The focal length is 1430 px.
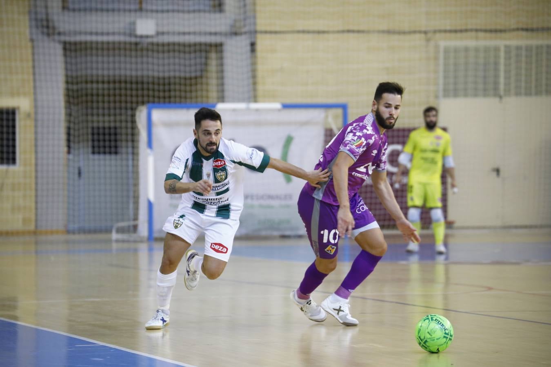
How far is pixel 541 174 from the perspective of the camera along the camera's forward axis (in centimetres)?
3706

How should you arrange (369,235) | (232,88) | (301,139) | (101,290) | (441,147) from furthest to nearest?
(232,88)
(301,139)
(441,147)
(101,290)
(369,235)

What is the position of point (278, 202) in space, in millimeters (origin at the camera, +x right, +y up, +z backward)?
(54, -387, -29219)

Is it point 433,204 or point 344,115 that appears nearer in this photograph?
point 433,204

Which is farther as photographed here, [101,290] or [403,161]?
[403,161]

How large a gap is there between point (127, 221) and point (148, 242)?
11582 millimetres

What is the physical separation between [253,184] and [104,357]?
20356mm

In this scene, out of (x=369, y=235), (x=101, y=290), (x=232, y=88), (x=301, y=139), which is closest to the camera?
(x=369, y=235)

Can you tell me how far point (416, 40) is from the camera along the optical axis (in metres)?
36.3

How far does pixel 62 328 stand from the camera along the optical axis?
35.6 ft

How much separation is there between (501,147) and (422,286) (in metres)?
21.8

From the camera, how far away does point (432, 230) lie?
33687mm

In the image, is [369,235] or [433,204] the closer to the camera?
[369,235]

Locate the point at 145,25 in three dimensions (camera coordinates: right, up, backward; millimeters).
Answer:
(-3115, 3781, -34375)

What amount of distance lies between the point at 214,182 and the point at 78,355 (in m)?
2.70

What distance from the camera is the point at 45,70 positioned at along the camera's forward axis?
34.6 m

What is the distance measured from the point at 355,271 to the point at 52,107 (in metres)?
24.3

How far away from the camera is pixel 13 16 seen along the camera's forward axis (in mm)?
34250

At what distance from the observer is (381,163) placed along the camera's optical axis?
11.6 m

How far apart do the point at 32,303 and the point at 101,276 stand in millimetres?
4455

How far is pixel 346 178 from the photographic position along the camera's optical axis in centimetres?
1048

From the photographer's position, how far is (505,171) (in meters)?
37.1

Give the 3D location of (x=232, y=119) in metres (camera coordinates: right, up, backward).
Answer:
(-0.89, 1.31, -29.23)
